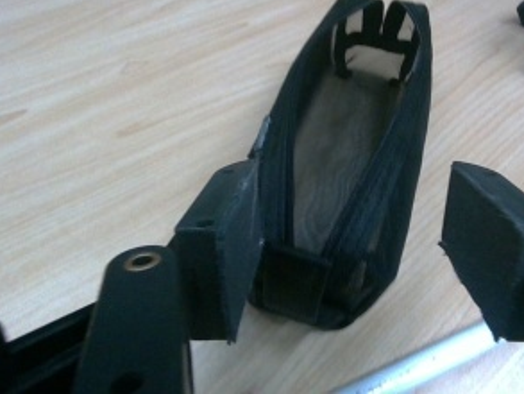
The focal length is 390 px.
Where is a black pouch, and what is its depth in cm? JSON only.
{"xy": [338, 147], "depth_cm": 25.1}
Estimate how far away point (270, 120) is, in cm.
16.4
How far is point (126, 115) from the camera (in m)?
0.250
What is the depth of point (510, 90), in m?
0.313
